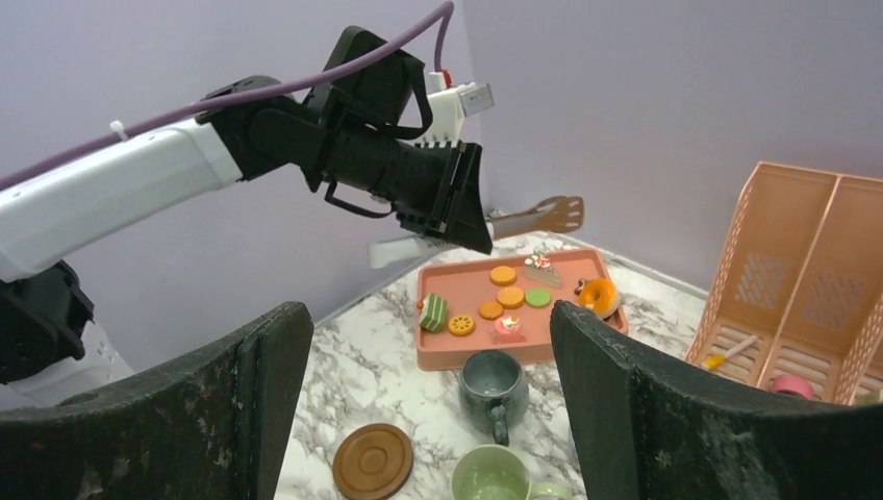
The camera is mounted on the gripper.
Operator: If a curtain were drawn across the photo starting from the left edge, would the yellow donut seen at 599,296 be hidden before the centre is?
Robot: no
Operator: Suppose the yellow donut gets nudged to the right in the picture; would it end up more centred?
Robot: no
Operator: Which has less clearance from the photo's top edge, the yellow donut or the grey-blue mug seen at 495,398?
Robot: the yellow donut
